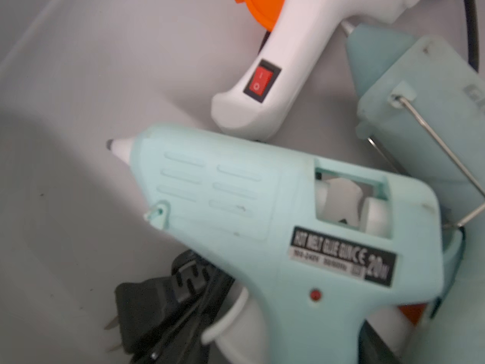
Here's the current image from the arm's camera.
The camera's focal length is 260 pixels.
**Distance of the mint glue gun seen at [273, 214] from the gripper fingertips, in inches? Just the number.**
1.9

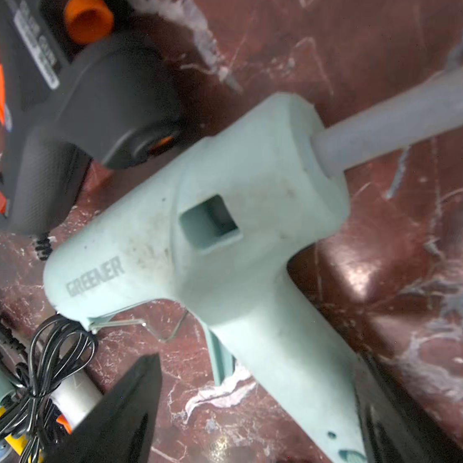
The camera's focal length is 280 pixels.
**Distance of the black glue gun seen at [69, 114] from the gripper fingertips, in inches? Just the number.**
4.2

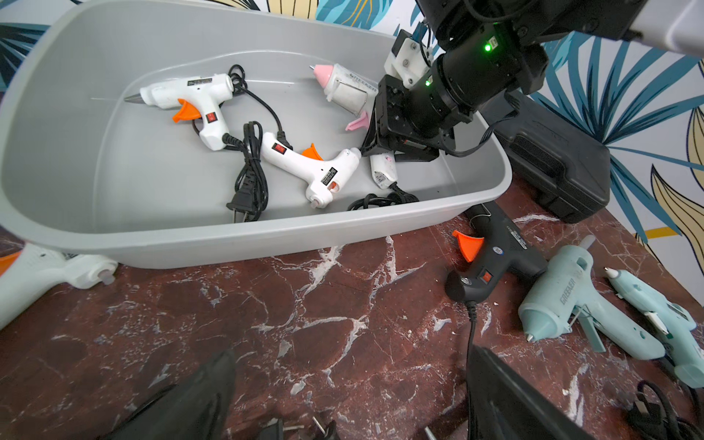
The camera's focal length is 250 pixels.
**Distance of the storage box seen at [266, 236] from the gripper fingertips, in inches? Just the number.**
4.4

